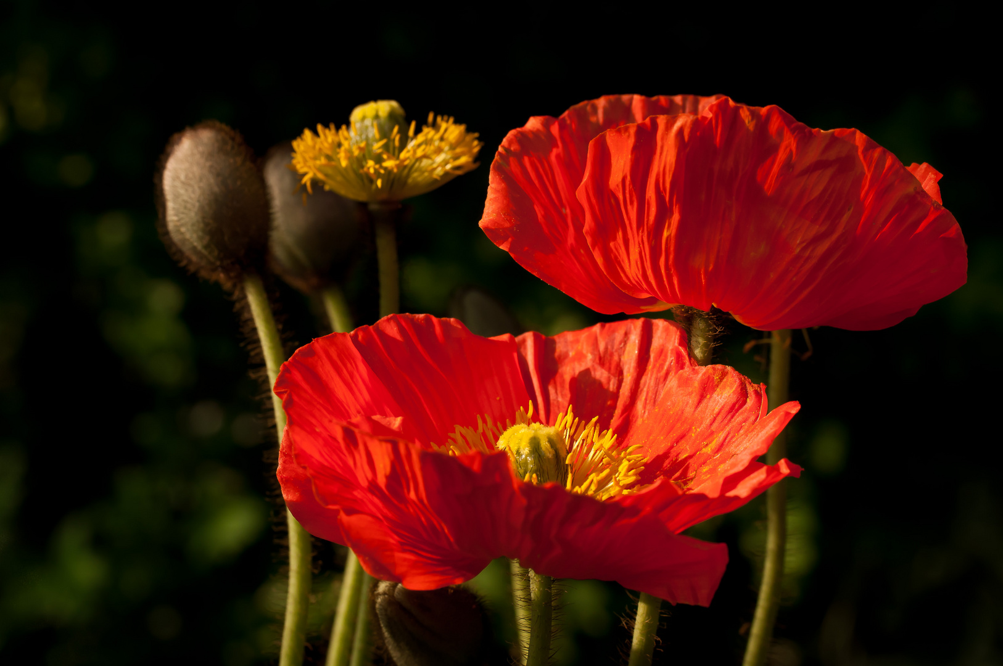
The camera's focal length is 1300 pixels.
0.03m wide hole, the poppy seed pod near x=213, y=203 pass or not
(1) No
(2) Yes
(2)

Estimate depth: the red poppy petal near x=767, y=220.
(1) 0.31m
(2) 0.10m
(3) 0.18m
(3)

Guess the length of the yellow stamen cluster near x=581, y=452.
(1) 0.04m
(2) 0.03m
(2)

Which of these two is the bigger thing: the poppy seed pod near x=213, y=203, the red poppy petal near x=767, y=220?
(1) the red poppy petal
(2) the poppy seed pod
(1)

